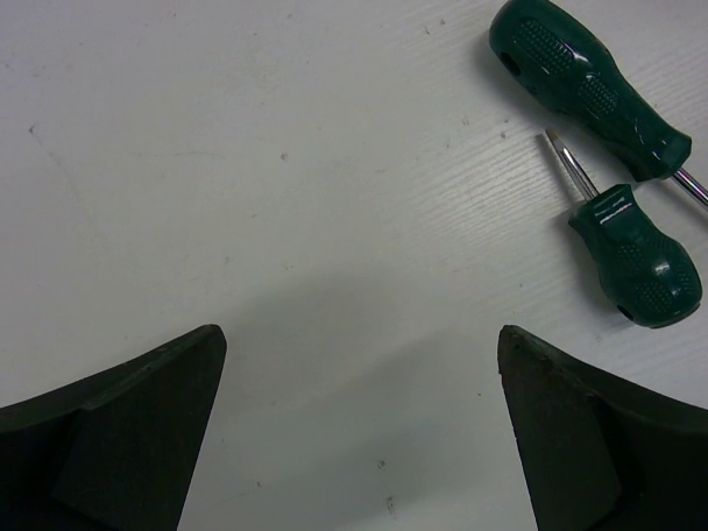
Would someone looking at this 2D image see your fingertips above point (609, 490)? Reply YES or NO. YES.
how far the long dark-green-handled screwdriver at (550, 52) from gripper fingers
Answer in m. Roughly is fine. About 0.13 meters.
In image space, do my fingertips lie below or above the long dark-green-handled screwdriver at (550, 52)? The fingertips appear below the long dark-green-handled screwdriver at (550, 52) in the frame.
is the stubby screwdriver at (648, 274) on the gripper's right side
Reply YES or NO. YES
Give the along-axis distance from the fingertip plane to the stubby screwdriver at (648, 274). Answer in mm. It's 33 millimeters.
